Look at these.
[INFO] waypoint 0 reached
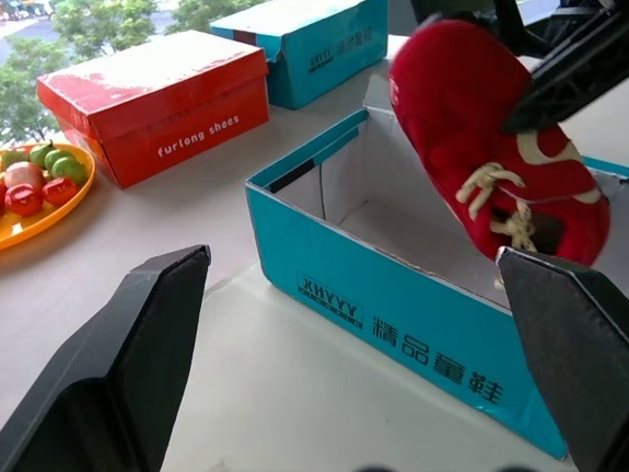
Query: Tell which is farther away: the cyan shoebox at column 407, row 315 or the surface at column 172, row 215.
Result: The surface at column 172, row 215.
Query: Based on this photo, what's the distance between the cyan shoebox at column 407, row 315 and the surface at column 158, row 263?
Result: 16.8 cm.
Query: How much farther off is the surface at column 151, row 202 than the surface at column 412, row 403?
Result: 20.2 cm.
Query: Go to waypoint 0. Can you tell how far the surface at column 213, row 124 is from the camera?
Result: 49.9 cm.
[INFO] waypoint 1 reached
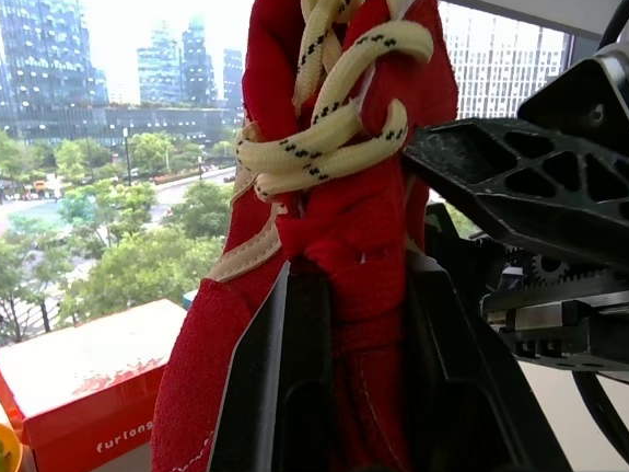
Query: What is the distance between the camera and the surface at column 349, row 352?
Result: 7.3 cm.
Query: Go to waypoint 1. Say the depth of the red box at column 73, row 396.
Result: 45.0 cm.
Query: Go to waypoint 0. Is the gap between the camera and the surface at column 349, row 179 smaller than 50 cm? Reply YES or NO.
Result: YES.
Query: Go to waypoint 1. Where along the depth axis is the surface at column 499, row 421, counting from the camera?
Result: 5.6 cm.
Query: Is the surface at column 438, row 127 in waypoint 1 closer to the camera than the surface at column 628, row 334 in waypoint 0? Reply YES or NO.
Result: NO.
